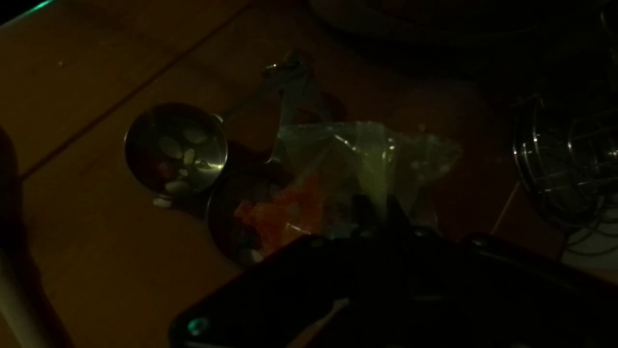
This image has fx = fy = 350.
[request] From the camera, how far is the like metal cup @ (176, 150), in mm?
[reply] About 246 mm from the camera.
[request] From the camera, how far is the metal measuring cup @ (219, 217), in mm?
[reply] About 234 mm from the camera.
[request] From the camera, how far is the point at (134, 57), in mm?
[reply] About 252 mm from the camera.
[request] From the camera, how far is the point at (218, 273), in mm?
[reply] About 245 mm from the camera.
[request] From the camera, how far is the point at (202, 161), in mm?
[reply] About 249 mm from the camera.
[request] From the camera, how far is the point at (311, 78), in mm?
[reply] About 264 mm from the camera.
